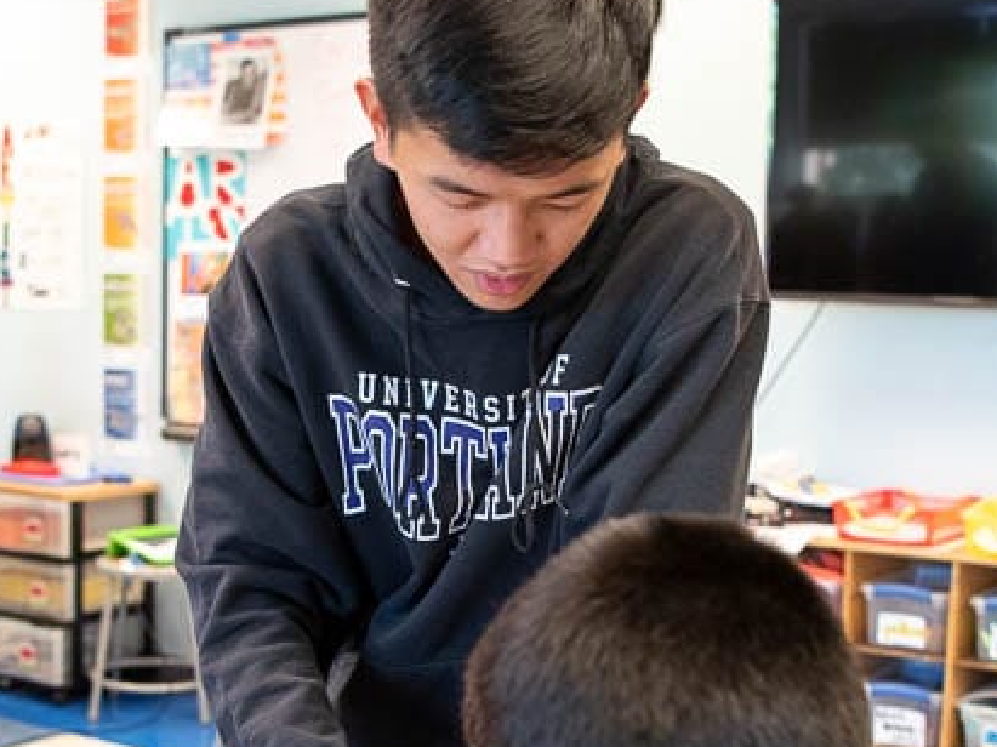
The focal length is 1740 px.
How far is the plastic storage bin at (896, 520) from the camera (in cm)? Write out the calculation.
Edge pixels: (832, 511), (964, 522)
Physical size ≈ 27.8 cm
Size in the image = √((964 - 832)² + (522 - 511)²) = 132 px
Depth = focal length · physical size / size in the image = 1740 · 27.8 / 132 = 366.5 cm
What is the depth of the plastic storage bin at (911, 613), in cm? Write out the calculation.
Edge pixels: (862, 608), (947, 608)
Physical size ≈ 17.5 cm
Size in the image = 947 - 862 = 85 px
Depth = focal length · physical size / size in the image = 1740 · 17.5 / 85 = 358.2 cm
